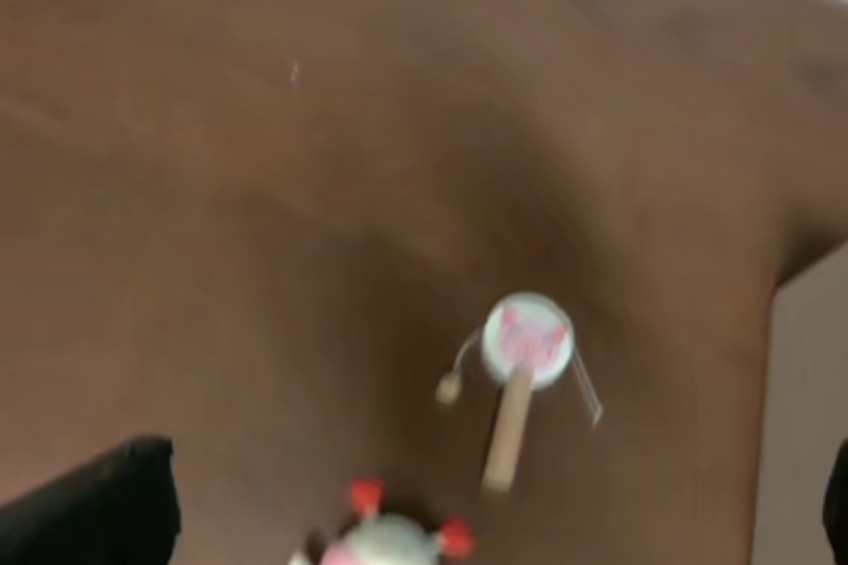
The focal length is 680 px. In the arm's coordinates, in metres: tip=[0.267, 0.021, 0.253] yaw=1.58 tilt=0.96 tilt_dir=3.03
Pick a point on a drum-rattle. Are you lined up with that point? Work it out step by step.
Drum-rattle: at (521, 341)
Spot straight below the gripper: (396, 554)
Gap right in the image: about 0.062 m
Gap up in the image: about 0.109 m
Image right, in the arm's axes = (cos(yaw), sin(yaw)) = (cos(1.58), sin(1.58)) = (-0.009, 1.000)
Image up, in the arm's axes = (-sin(yaw), cos(yaw)) = (-1.000, -0.009)
Move = gap right * image right + gap up * image up = 0.062 * (-0.009, 1.000) + 0.109 * (-1.000, -0.009) = (-0.110, 0.061) m
New position = tip + move = (0.267, 0.021) + (-0.110, 0.061) = (0.157, 0.082) m
Length of the move = sqrt((-0.110)^2 + 0.061^2) = 0.126 m
Lined up (within 0.02 m)? 0.126 >= 0.02, so no
